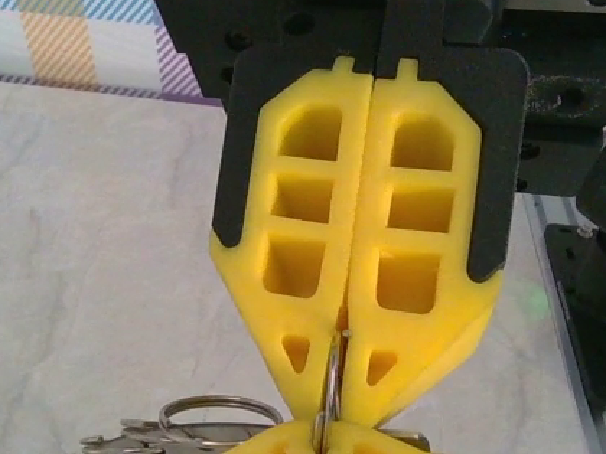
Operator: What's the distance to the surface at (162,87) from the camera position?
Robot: About 0.751 meters
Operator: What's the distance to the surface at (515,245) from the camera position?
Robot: About 0.510 meters
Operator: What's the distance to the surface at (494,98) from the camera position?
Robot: About 0.094 meters
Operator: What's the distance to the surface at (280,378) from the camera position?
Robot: About 0.094 meters
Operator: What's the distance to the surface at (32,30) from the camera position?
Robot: About 0.732 meters
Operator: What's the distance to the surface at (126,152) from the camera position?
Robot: About 0.606 meters
